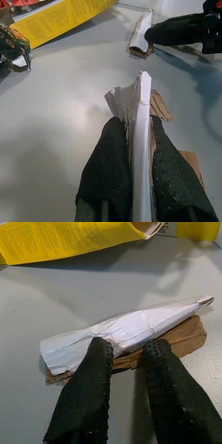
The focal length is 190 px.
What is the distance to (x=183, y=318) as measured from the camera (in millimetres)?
114

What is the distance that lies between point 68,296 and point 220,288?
0.112 metres

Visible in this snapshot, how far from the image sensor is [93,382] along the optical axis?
0.220 feet

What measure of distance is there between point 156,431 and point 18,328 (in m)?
0.111

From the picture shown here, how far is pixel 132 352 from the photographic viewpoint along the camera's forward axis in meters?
0.111

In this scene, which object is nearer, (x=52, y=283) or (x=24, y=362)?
(x=24, y=362)

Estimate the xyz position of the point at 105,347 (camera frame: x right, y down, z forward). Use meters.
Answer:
(-0.003, 0.007, 0.095)

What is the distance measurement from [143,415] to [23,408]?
62 mm

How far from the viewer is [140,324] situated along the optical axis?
109mm

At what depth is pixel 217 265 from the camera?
14.4cm

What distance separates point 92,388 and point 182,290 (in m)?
0.102

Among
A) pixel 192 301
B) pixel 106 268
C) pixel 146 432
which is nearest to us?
pixel 146 432

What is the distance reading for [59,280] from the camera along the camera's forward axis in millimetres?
162

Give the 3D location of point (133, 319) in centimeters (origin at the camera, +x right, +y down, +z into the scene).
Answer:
(1.4, -0.8, 11.2)

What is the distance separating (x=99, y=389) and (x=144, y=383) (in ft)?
0.132

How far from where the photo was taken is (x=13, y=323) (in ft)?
0.460

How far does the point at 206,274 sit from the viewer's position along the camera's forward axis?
0.140m

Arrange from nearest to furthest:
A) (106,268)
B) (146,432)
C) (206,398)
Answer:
1. (206,398)
2. (146,432)
3. (106,268)

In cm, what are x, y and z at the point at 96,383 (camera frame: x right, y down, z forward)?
(-0.5, 1.8, 6.7)

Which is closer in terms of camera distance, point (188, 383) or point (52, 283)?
point (188, 383)

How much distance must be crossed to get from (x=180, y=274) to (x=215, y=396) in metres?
0.093

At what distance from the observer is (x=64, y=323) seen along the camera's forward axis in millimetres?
131

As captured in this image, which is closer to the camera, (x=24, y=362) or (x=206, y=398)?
(x=206, y=398)
